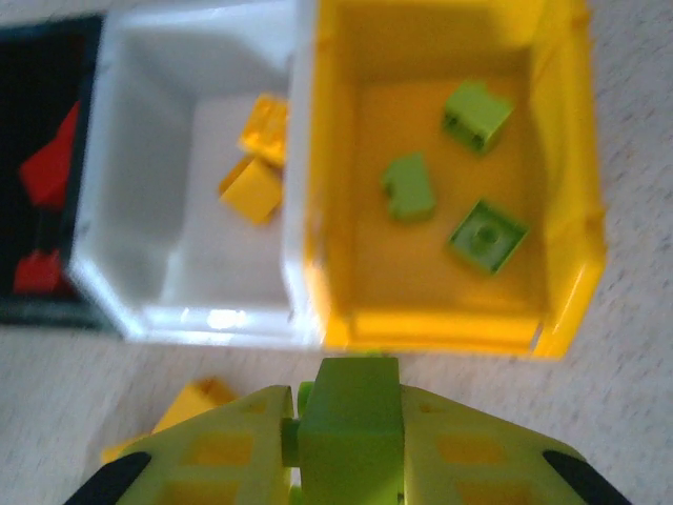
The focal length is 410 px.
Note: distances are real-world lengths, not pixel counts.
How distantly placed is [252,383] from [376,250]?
4.48 inches

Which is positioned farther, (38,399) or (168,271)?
(38,399)

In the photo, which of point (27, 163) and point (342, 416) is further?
point (27, 163)

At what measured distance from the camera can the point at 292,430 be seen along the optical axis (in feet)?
0.258

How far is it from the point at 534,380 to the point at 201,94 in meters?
0.280

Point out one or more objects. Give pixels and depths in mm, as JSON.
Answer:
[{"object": "yellow bin", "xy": [577, 264], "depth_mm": 162}, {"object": "green brick", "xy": [347, 404], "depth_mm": 84}]

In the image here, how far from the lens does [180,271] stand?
275mm

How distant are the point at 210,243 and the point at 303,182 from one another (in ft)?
0.378

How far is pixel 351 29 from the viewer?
0.215 meters

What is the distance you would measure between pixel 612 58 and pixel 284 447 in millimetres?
287

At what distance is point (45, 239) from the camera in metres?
0.303

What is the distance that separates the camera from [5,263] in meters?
0.282

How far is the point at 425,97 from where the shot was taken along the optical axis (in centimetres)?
25.9

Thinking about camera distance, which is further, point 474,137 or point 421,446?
point 474,137

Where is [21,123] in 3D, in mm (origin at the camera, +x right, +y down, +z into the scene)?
(-227, -96, 293)

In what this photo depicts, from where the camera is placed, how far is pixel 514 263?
0.768 ft

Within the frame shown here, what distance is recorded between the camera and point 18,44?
0.243 m

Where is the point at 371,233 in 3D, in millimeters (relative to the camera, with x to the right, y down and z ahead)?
(21, -15, 253)
